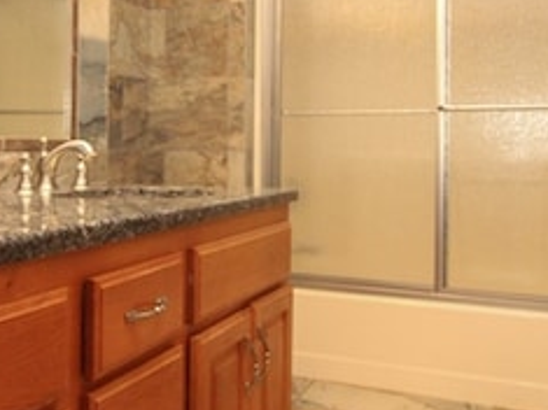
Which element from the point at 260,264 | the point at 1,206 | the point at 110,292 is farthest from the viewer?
the point at 260,264

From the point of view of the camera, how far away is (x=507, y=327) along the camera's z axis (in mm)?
2608

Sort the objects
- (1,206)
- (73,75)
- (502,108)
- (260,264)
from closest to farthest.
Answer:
1. (1,206)
2. (260,264)
3. (73,75)
4. (502,108)

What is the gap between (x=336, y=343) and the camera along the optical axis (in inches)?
111

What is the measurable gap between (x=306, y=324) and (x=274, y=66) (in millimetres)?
1093

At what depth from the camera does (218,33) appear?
275 centimetres

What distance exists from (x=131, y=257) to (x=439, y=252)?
1.98 m

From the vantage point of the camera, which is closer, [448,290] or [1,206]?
[1,206]

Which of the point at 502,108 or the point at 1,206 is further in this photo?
the point at 502,108

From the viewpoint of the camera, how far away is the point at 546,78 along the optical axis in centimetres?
263

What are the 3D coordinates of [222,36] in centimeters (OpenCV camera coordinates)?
(-22, -69, 275)

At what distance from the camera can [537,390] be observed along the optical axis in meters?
2.57

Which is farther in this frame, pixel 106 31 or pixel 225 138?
pixel 225 138

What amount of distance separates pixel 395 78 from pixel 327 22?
0.37 meters

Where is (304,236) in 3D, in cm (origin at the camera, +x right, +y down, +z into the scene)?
(11, 13, 298)

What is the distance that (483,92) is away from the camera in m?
2.70

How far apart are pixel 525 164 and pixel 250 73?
1.11 metres

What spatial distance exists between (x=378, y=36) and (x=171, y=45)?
0.85m

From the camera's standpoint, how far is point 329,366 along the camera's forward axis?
2810 millimetres

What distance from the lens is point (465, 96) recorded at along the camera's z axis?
2.72 m

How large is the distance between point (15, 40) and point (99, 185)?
490 millimetres

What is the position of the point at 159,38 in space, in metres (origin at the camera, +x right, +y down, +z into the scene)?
(-0.49, -0.70, 2.78)

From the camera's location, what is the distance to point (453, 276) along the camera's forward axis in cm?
277
